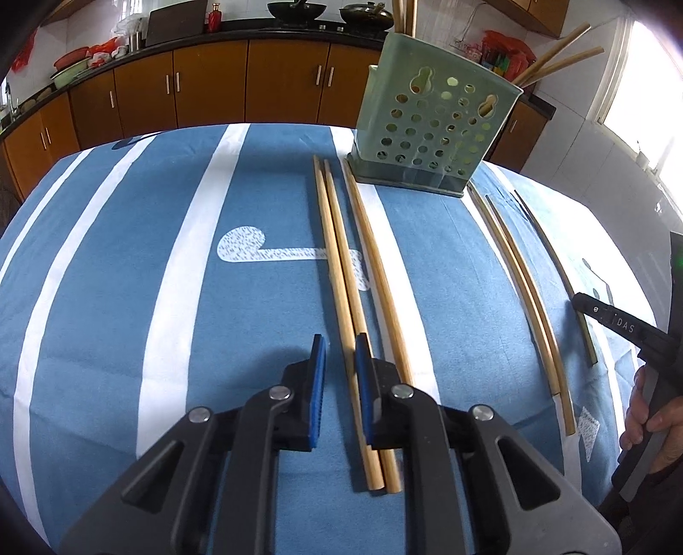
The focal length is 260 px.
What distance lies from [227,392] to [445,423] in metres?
0.098

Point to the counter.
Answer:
[234, 34]

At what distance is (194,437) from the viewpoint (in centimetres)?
5.2

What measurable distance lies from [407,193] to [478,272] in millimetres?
103

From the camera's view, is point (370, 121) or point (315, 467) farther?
point (370, 121)

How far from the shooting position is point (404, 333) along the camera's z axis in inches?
5.88

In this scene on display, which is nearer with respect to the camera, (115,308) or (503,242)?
(115,308)

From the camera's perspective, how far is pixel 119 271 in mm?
133

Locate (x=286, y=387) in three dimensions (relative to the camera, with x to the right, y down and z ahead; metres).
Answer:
(-0.017, 0.035, 0.078)

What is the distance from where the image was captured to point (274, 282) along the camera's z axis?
15.4 cm

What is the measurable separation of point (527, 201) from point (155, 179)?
0.493 m

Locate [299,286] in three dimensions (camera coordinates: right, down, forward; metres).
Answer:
(-0.025, 0.005, 0.156)

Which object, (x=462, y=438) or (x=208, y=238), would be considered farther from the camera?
(x=208, y=238)

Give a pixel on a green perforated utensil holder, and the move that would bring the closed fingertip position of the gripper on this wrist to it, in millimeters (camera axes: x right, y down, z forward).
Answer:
(432,127), offset (81, -168, 63)

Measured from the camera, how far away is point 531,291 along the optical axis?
0.195 meters

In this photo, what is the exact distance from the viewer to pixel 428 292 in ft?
0.563

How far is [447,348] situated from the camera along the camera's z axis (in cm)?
14.7

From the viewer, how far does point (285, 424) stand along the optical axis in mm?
67

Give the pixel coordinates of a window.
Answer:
(640, 74)

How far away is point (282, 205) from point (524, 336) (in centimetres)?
21.7
